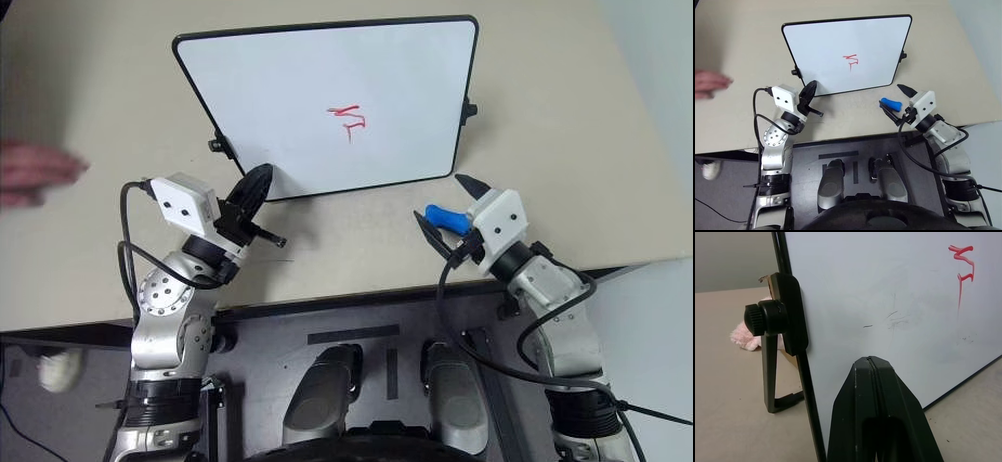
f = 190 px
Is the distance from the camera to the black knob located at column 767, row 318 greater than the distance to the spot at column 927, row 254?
no
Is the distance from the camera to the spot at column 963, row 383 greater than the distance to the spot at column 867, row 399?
yes
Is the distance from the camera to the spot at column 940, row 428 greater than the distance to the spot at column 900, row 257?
yes
